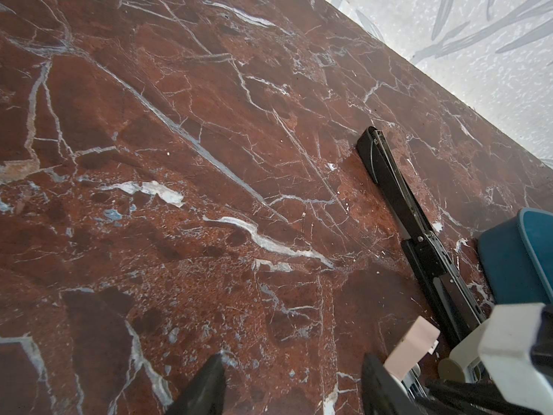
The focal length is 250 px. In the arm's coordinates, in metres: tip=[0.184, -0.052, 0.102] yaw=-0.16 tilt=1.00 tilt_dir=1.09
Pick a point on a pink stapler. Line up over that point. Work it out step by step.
Pink stapler: at (414, 344)
Going straight down, the gripper lands at: (226, 366)
Gap right in the picture: about 0.116 m
Gap up in the picture: about 0.011 m
Picture right, in the arm's axes = (cos(yaw), sin(yaw)) = (cos(-0.16), sin(-0.16)) = (0.987, -0.159)
Picture up, in the arm's axes = (-sin(yaw), cos(yaw)) = (0.159, 0.987)
Move = gap right * picture right + gap up * picture up = 0.116 * (0.987, -0.159) + 0.011 * (0.159, 0.987) = (0.116, -0.008) m
Target = tip + move = (0.184, -0.052) + (0.116, -0.008) = (0.300, -0.060) m
Distance to move = sqrt(0.116^2 + (-0.008)^2) = 0.116 m
Lined up to begin with (within 0.02 m)? 0.116 >= 0.02, so no
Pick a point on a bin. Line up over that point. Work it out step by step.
Bin: at (510, 265)
Going straight down, the gripper lands at: (226, 366)
Gap right in the picture: about 0.335 m
Gap up in the picture: about 0.098 m
Picture right, in the arm's axes = (cos(yaw), sin(yaw)) = (cos(-0.16), sin(-0.16)) = (0.987, -0.159)
Picture up, in the arm's axes = (-sin(yaw), cos(yaw)) = (0.159, 0.987)
Move = gap right * picture right + gap up * picture up = 0.335 * (0.987, -0.159) + 0.098 * (0.159, 0.987) = (0.346, 0.043) m
Target = tip + move = (0.184, -0.052) + (0.346, 0.043) = (0.530, -0.009) m
Distance to move = sqrt(0.346^2 + 0.043^2) = 0.349 m
Lined up to begin with (within 0.02 m)? 0.349 >= 0.02, so no
